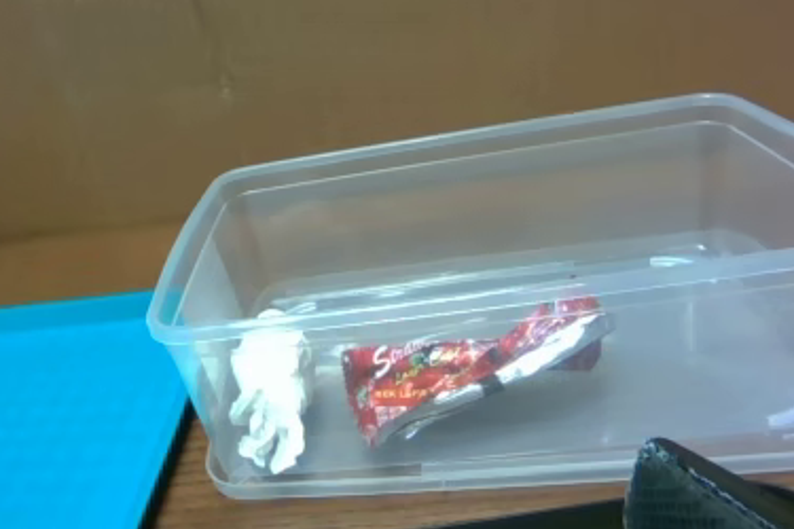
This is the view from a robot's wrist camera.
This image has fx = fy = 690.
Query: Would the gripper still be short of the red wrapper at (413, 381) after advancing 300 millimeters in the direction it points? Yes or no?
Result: No.
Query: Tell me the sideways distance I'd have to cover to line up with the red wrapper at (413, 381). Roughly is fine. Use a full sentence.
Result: Measured left/right from the fingertips, the red wrapper at (413, 381) sits 51 millimeters to the right.
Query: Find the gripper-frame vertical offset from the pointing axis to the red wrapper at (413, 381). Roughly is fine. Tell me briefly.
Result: It's 120 millimeters down.
